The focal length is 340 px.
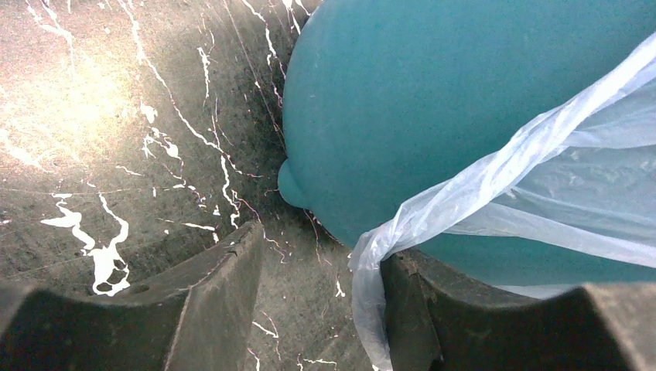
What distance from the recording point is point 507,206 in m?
0.112

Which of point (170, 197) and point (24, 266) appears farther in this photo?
point (170, 197)

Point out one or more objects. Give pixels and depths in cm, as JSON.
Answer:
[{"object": "bin wall", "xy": [403, 101], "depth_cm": 12.3}, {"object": "bag", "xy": [464, 194], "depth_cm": 10.0}]

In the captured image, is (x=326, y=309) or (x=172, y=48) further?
(x=326, y=309)

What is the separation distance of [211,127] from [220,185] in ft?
0.111

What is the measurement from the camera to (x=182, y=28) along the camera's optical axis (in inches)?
7.09

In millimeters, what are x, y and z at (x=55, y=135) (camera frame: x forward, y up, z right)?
(144, 23, -117)

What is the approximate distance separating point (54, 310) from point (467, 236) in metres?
0.123

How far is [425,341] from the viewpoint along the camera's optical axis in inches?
2.92

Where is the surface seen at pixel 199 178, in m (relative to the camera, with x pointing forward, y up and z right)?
(0.188, 0.006, -0.069)

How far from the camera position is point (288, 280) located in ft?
0.761

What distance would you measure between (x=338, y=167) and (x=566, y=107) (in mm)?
91

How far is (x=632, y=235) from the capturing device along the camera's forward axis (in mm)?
100

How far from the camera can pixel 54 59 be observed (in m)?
0.143

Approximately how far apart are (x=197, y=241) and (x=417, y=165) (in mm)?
128

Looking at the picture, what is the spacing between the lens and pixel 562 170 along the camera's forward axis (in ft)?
0.339

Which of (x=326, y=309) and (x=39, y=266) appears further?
(x=326, y=309)

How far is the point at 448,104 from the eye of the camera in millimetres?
113
